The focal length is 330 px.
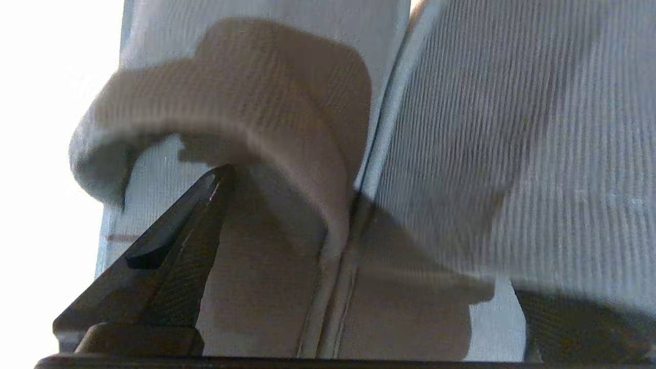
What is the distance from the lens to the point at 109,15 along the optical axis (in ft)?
0.447

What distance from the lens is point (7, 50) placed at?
13.2 cm

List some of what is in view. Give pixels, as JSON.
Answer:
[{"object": "slippers", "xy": [287, 153]}]

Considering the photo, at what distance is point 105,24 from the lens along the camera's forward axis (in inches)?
5.36

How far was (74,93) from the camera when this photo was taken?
136 millimetres

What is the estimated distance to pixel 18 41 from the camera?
0.133 metres

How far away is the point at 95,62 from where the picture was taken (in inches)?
5.36
